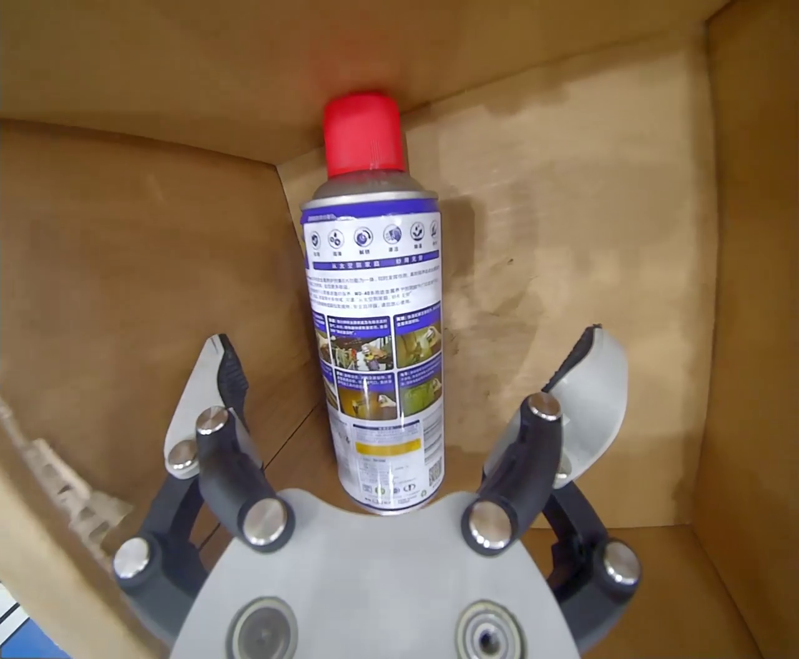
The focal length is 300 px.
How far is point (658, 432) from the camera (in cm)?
16.7
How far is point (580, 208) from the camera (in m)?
0.140
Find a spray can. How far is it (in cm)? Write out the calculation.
Location: (374, 326)
Endpoints: (311, 308), (442, 299)
Size in the image = sqrt((442 - 311)^2 + (308 - 299)^2) = 131 px
True size ≈ 5.8 cm
Distance from the camera = focal length * true size / size in the image = 300 * 5.8 / 131 = 13.3 cm
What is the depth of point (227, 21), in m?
0.060
